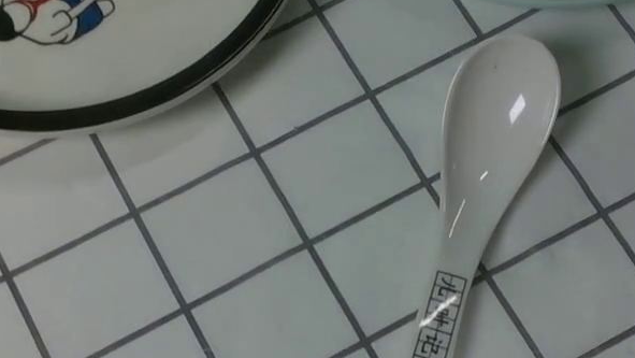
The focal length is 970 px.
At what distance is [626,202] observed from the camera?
1.103 feet

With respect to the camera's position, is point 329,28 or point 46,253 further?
point 329,28

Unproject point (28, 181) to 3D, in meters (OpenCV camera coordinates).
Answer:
(-0.100, 0.001, 0.340)

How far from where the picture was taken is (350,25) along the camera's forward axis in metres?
0.364

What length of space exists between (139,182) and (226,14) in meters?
0.067

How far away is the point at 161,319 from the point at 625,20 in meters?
0.200

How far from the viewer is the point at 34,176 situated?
0.340m

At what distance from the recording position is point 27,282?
0.325 meters

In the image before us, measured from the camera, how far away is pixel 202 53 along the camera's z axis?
0.345m

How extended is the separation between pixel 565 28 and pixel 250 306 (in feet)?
0.509

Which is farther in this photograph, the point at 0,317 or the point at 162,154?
the point at 162,154

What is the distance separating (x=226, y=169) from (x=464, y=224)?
3.35 inches

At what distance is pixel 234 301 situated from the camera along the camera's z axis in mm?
322

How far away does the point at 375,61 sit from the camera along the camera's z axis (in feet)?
1.175

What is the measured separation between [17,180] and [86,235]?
33 mm

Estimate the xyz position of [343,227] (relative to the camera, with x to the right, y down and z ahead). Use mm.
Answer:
(9, 17, 333)

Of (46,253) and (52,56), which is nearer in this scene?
(46,253)

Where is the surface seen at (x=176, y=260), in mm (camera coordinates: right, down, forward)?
(-48, 28, 328)

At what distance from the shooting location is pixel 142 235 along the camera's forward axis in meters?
0.332

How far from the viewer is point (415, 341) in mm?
313

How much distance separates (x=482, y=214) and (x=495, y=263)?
0.057 feet
